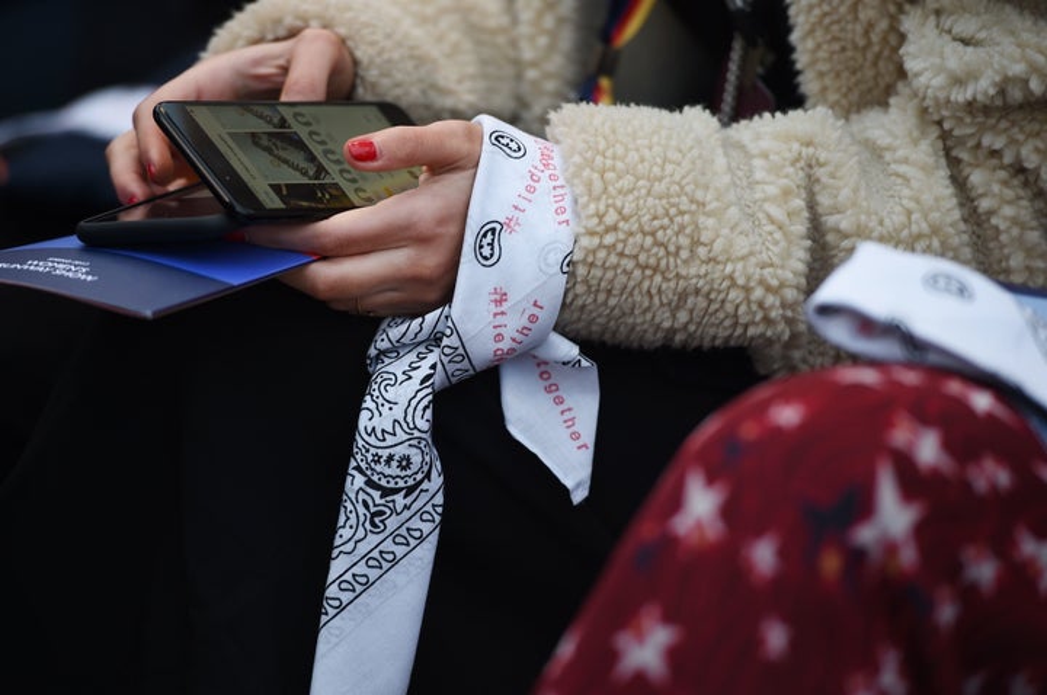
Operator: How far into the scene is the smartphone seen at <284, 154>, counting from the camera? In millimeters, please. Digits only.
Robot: 839
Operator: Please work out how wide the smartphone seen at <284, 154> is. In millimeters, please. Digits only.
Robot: 66
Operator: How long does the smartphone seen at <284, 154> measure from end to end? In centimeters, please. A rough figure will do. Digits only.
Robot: 15
